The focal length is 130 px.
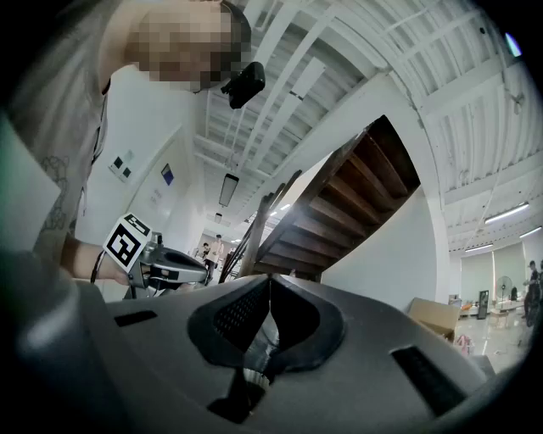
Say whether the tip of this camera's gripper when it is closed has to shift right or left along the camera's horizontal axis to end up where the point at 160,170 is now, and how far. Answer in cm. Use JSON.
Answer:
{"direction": "left", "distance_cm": 99.3}

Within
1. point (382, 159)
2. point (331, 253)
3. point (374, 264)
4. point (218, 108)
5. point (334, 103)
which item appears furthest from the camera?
point (331, 253)

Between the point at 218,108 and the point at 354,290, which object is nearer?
the point at 218,108

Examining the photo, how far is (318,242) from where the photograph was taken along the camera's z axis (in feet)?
5.71

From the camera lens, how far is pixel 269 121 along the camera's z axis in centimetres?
119.0

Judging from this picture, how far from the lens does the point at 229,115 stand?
117.1 cm

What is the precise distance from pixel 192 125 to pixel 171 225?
1.43m

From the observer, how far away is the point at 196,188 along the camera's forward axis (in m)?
2.21

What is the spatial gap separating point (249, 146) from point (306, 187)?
2.334ft

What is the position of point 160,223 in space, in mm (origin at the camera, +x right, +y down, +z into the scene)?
(-1347, 120, 1262)

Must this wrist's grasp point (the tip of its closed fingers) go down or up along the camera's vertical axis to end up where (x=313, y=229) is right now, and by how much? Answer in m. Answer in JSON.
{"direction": "down", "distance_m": 0.134}

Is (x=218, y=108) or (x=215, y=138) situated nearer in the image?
(x=218, y=108)

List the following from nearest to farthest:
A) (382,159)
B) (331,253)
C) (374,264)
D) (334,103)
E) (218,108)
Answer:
(334,103)
(382,159)
(218,108)
(374,264)
(331,253)

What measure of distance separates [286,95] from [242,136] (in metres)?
0.75

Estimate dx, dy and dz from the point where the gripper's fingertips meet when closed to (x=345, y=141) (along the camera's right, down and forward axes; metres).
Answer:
(0.634, -0.664, 0.818)

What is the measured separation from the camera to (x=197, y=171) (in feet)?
6.16

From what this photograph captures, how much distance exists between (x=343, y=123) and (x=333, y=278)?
84.74 inches

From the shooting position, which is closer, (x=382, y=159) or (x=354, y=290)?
(x=382, y=159)

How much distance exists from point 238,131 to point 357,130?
4.192ft

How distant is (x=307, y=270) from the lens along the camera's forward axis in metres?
2.09

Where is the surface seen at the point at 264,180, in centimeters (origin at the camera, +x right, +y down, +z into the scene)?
(-13.6, -57.1, 214.6)

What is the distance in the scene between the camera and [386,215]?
142.2 centimetres

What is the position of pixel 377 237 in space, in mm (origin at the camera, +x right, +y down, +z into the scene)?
(1477, 341, 1479)

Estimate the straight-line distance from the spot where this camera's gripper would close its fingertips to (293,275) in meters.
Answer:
1.20

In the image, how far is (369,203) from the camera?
4.557 ft

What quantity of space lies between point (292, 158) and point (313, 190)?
0.41 m

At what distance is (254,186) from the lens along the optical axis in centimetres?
241.5
